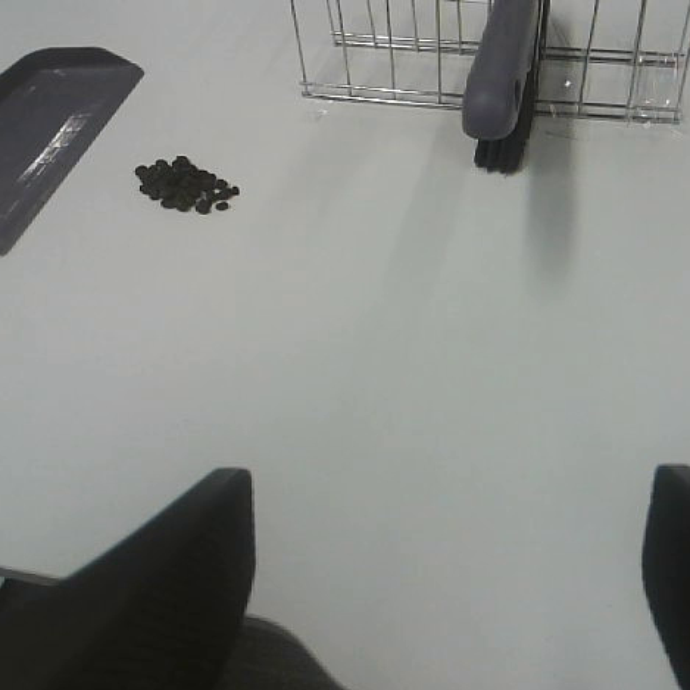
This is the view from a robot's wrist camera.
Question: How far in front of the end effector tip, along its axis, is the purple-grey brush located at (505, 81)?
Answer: 11.0 in from the fingertips.

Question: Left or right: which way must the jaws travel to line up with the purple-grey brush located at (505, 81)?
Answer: The purple-grey brush located at (505, 81)? right.

